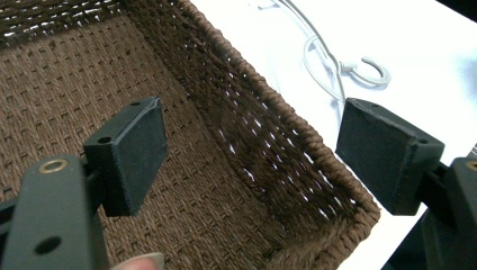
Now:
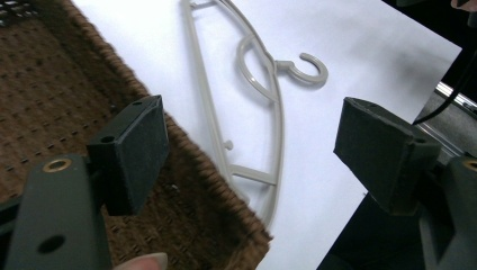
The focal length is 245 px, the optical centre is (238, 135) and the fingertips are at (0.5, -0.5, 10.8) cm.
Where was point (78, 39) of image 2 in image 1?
[179, 29]
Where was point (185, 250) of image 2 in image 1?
[256, 230]
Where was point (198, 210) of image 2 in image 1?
[276, 191]
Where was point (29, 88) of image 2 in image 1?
[120, 73]
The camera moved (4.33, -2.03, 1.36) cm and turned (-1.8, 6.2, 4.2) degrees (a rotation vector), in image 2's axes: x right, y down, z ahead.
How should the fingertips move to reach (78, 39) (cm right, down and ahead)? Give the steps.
Match in image 1: (179, 29)
Lens distortion: small
Without the rotation = (179, 29) rotated by (1.8, -6.2, -4.2) degrees = (141, 22)
Parallax in x = 141 - 78 = 63 px
Pixels from centre = 141 - 238 = -97 px
Depth = (focal length * move right - pixels from centre * move ahead) / parallax = (245 * 4.33 - (-97) * 1.36) / 63 = (1060.85 - (-131.92)) / 63 = 1192.77 / 63 = 18.9 cm
Right of the camera: about -12.5 cm
Down from the camera: about -7.4 cm
Offset = (right, down, depth) - fingertips = (-12.5, -7.4, 18.9) - (0.5, -0.5, 10.8) = (-13.0, -6.9, 8.1) cm
Is that point where the fingertips would close? no
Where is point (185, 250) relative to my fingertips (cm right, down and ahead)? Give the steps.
Match in image 1: (256, 230)
Lens distortion: small
Without the rotation = (256, 230) rotated by (1.8, -6.2, -4.2) degrees = (236, 220)
Parallax in x = 236 - 185 = 51 px
Pixels from centre = 236 - 238 = -2 px
Depth = (focal length * move right - pixels from centre * move ahead) / parallax = (245 * 4.33 - (-2) * 1.36) / 51 = (1060.85 - (-2.72)) / 51 = 1063.57 / 51 = 20.9 cm
Right of the camera = (x - centre x) * depth / focal length = (185 - 238) * 20.9 / 245 = -4.5 cm
Down from the camera = (y - centre y) * depth / focal length = (250 - 135) * 20.9 / 245 = 9.8 cm
Offset = (right, down, depth) - fingertips = (-4.5, 9.8, 20.9) - (0.5, -0.5, 10.8) = (-5.0, 10.3, 10.1) cm
Is that point where the fingertips would close? no
